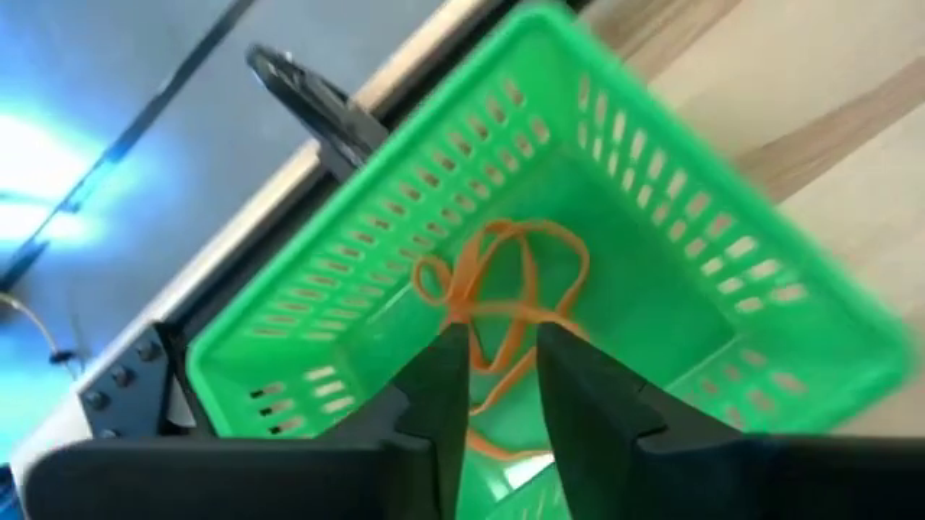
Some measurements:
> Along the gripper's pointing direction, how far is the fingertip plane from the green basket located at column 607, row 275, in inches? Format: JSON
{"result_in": 1.9}
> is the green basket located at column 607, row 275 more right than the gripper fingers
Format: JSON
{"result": true}
